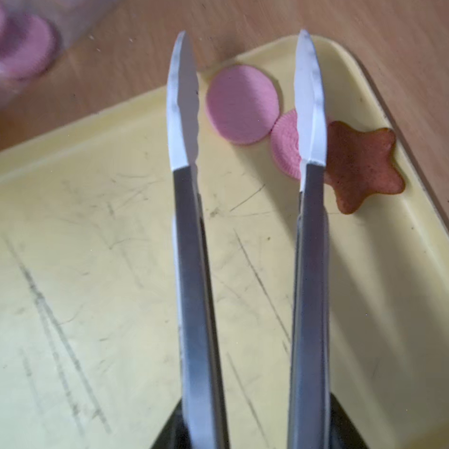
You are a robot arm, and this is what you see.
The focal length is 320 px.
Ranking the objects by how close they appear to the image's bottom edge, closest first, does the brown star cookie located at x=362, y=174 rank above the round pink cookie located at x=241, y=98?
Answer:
yes
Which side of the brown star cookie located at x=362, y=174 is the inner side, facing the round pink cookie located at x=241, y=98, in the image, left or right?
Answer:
left
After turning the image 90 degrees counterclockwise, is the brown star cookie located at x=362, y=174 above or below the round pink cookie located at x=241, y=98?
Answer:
above
